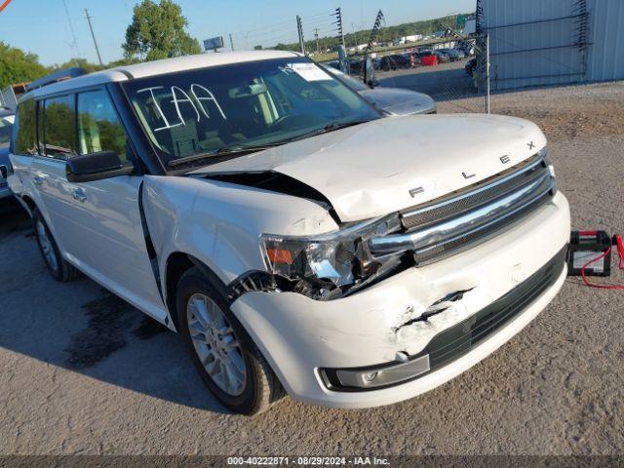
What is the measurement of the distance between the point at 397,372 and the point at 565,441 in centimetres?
89

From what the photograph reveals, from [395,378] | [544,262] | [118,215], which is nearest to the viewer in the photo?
[395,378]

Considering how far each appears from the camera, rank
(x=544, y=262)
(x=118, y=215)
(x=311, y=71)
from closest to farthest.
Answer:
(x=544, y=262), (x=118, y=215), (x=311, y=71)

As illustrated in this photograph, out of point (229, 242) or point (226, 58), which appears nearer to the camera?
point (229, 242)

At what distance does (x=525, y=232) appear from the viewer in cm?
264

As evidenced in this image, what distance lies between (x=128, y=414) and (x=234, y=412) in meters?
0.67

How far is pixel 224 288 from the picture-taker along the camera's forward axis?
8.13 ft

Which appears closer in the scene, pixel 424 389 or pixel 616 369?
pixel 424 389

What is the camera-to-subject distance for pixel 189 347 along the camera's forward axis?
3.13 metres

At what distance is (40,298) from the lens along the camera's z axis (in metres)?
5.09

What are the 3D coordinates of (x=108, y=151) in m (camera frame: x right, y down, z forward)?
(-1.16, -0.47, 3.06)

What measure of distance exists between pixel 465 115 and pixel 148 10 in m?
51.3

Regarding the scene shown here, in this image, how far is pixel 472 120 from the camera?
10.6 ft

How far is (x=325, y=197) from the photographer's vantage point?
2236 millimetres

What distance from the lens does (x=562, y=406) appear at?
8.82ft

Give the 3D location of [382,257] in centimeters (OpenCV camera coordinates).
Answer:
(30, 10, 226)

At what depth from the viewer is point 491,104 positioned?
1459 centimetres

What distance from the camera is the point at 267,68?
12.8 feet

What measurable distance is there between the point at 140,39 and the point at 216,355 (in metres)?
52.2

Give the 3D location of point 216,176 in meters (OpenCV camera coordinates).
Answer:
(-0.50, -0.30, 2.81)

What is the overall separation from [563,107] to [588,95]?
2218 mm

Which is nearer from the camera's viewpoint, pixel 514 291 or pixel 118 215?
pixel 514 291

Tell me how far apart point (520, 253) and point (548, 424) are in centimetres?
84
